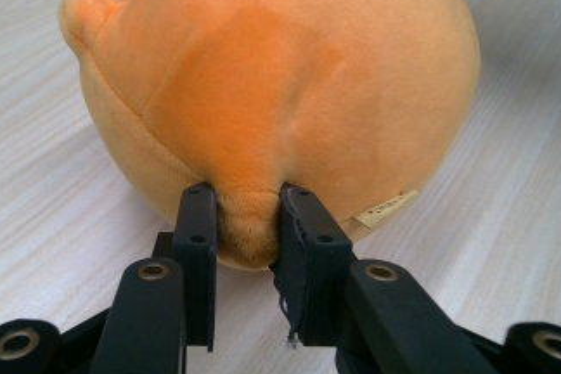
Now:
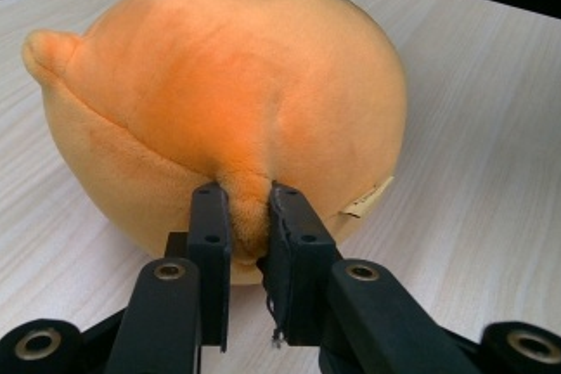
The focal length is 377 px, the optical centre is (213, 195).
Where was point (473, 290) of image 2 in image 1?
[516, 275]
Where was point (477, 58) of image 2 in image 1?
[540, 39]
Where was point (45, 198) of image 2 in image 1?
[85, 146]
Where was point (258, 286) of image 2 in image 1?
hidden
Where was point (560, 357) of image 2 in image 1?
on the gripper
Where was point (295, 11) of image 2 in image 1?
out of view
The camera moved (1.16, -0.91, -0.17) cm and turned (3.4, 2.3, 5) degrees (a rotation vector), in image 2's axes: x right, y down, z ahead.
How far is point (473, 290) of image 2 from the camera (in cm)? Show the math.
In image 1: (516, 275)
Lens distortion: small
Corrected for the turn = (516, 275) rotated by (-3.4, -2.3, -5) degrees = (502, 270)
Parallax in x = 502 - 473 = 29 px
Pixels from centre = 502 - 213 = 289 px
Depth = (focal length * move right - pixels from centre * move ahead) / parallax = (377 * 1.16 - 289 * (-0.17)) / 29 = (437.32 - (-49.13)) / 29 = 486.45 / 29 = 16.8 cm
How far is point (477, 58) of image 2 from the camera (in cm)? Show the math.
In image 1: (540, 39)
Lens distortion: small
Corrected for the turn = (540, 39) rotated by (-3.4, -2.3, -5) degrees = (494, 44)
Parallax in x = 494 - 477 = 17 px
Pixels from centre = 494 - 213 = 281 px
Depth = (focal length * move right - pixels from centre * move ahead) / parallax = (377 * 1.16 - 281 * (-0.17)) / 17 = (437.32 - (-47.77)) / 17 = 485.09 / 17 = 28.5 cm
